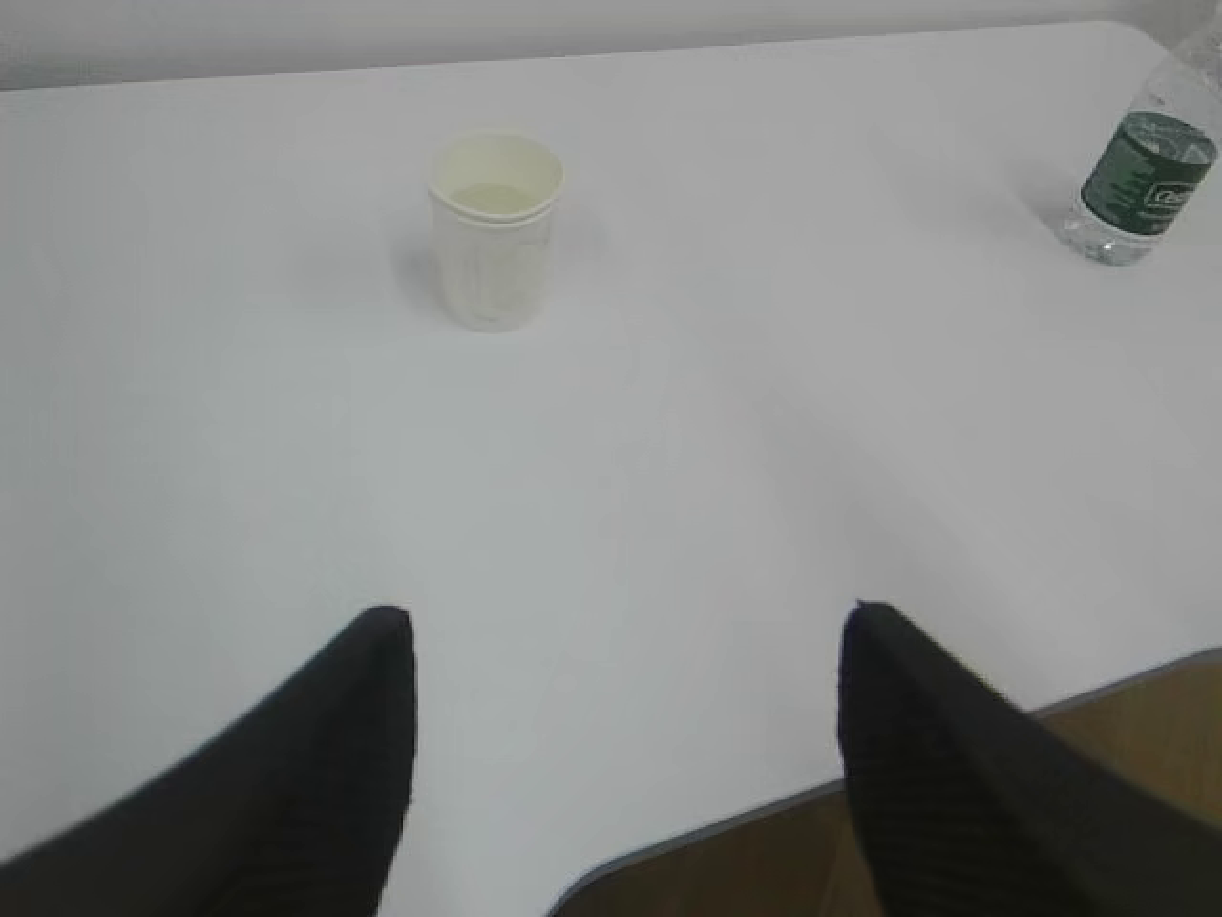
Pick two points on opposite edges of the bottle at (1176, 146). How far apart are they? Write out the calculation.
True size ≈ 5.5 cm
Opposite edges: (1127, 116), (1209, 166)
Apparent size = sqrt((1209 - 1127)^2 + (166 - 116)^2) = 96 px
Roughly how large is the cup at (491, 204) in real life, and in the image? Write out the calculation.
True size ≈ 10.1 cm
Opposite edges: (471, 327), (504, 133)
Apparent size = sqrt((504 - 471)^2 + (327 - 133)^2) = 197 px
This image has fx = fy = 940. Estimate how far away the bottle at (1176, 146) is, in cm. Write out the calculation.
Depth = focal length * true size / apparent size = 940 * 5.5 / 96 = 53.9 cm
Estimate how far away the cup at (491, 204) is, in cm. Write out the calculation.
Depth = focal length * true size / apparent size = 940 * 10.1 / 197 = 48.2 cm
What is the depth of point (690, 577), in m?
0.420
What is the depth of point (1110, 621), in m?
0.429
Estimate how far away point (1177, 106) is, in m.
0.554
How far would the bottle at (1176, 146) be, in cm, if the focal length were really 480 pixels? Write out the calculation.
Depth = focal length * true size / apparent size = 480 * 5.5 / 96 = 27.5 cm
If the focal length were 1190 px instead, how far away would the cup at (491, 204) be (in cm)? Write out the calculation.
Depth = focal length * true size / apparent size = 1190 * 10.1 / 197 = 61.0 cm
